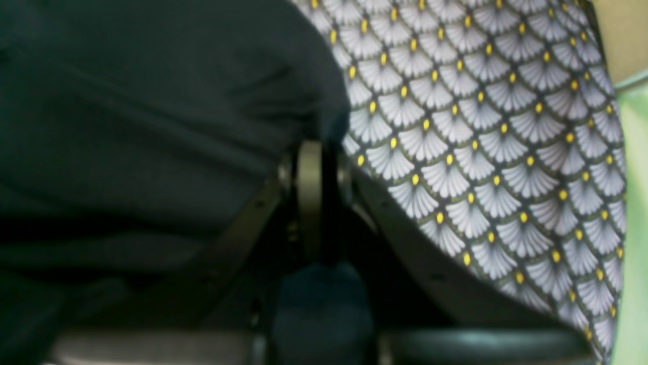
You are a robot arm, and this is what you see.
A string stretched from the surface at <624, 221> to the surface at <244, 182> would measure 0.270 m.
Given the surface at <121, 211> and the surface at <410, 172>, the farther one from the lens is the surface at <410, 172>.
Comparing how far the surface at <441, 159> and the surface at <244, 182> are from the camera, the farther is the surface at <441, 159>.
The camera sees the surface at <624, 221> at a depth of 0.201 m.
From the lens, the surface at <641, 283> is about 0.198 m away.
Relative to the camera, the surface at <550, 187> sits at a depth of 0.196 m.
